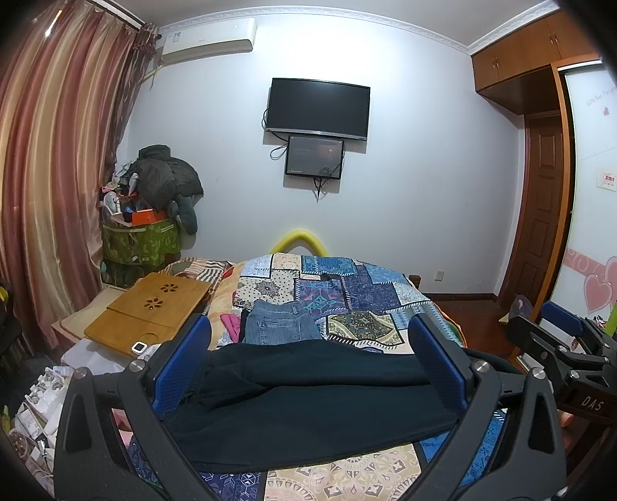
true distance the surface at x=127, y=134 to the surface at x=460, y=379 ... 2.58 m
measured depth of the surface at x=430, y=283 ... 1.97 m
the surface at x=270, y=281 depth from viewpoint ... 0.97 m
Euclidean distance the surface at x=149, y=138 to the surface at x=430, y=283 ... 2.88 m
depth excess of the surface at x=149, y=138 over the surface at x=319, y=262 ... 0.47 m
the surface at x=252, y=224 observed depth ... 1.82 m
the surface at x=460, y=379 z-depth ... 0.07 m
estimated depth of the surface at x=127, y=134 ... 1.56 m
